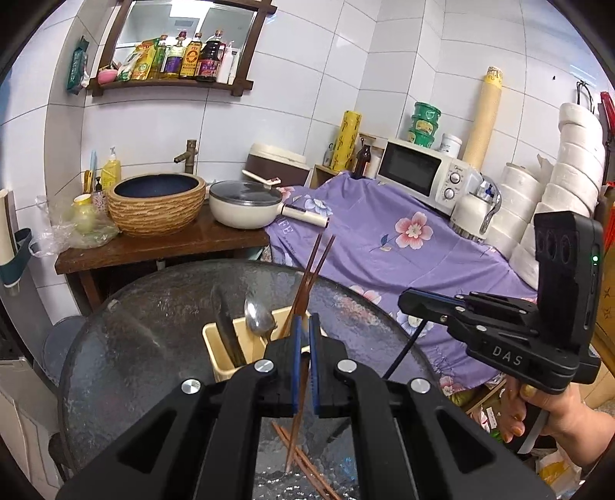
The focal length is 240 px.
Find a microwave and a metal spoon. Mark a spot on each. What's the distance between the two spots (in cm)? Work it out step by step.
Microwave: at (434, 177), depth ≈ 87.7 cm
Metal spoon: at (261, 323), depth ≈ 29.1 cm
Gap across the image ≈ 75.6 cm
Depth gap = 87.7 - 29.1 = 58.6 cm
Straight-line distance = √(gap across the image² + depth gap²) = √(75.6² + 58.6²) = 95.7 cm
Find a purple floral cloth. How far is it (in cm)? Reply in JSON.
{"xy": [391, 245], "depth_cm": 93.4}
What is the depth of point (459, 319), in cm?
12.9
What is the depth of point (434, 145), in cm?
104.4
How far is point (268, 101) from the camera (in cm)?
99.1
